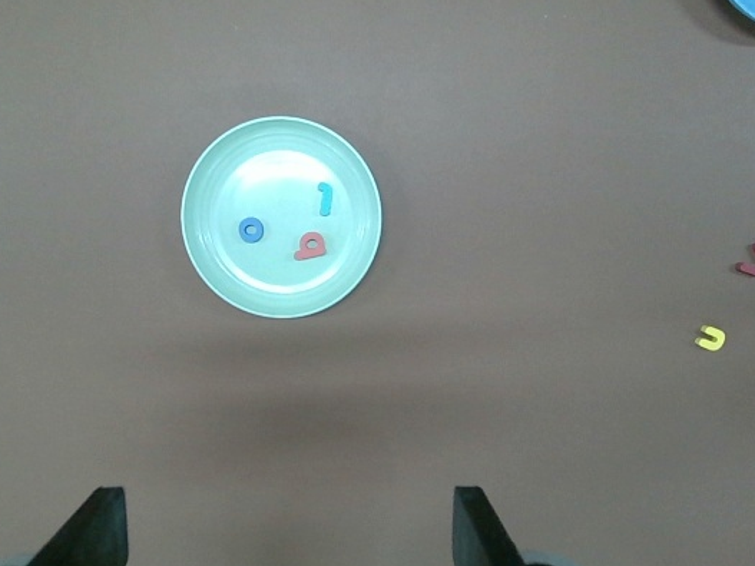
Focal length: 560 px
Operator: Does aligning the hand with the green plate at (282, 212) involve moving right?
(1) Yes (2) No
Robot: (2)
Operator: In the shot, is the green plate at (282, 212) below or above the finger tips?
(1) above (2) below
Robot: (1)
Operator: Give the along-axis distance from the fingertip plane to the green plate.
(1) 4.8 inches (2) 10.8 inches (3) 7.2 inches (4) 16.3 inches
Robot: (4)
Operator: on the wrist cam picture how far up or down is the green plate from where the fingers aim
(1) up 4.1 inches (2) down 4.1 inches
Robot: (1)
